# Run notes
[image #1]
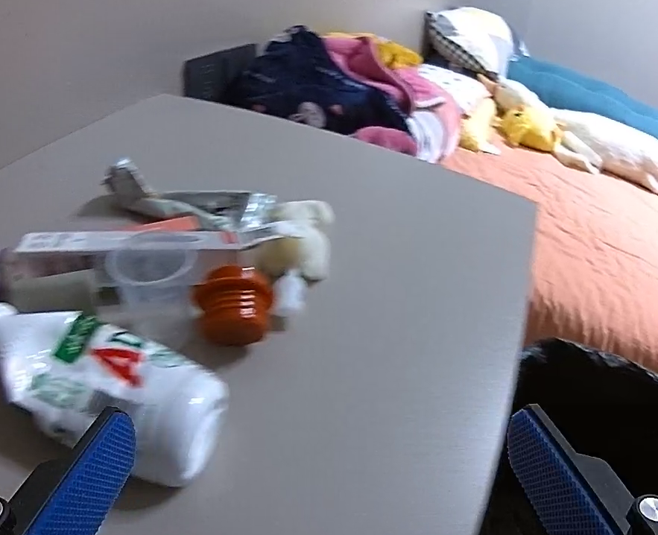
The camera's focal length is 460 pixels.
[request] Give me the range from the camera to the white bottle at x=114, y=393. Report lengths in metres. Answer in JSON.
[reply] {"value_m": 0.174}
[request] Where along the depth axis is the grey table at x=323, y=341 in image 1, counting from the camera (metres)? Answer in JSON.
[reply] {"value_m": 0.262}
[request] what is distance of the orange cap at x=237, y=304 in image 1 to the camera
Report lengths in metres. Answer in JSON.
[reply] {"value_m": 0.233}
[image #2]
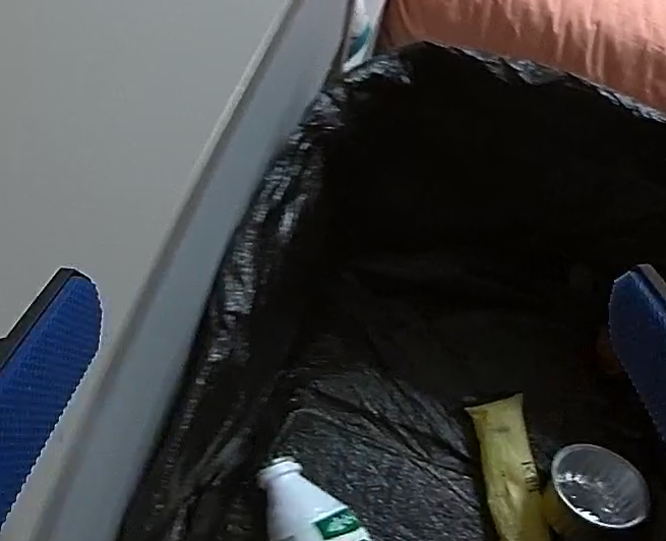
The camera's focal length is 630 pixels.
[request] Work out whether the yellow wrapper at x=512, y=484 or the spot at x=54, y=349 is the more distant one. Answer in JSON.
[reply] {"value": "yellow wrapper at x=512, y=484"}
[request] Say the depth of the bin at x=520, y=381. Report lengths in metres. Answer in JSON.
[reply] {"value_m": 0.484}
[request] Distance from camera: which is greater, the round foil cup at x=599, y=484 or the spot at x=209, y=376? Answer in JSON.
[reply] {"value": "round foil cup at x=599, y=484"}
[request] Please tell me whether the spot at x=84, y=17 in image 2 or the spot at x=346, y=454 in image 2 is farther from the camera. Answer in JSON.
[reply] {"value": "spot at x=346, y=454 in image 2"}
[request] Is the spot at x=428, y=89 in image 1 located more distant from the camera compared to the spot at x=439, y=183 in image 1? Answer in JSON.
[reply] {"value": true}
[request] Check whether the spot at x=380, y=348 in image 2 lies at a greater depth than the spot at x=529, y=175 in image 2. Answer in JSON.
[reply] {"value": true}
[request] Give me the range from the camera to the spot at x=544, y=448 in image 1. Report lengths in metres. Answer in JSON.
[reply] {"value_m": 0.087}
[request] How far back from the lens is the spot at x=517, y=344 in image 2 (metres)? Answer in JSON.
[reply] {"value_m": 0.495}
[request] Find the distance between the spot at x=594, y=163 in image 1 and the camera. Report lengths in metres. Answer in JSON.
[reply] {"value_m": 1.363}
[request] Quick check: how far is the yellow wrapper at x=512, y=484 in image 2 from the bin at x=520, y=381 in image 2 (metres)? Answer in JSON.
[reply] {"value_m": 0.088}
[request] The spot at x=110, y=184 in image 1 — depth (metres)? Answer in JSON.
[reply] {"value_m": 0.333}
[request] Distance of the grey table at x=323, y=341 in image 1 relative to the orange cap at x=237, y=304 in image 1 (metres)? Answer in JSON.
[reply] {"value_m": 0.058}
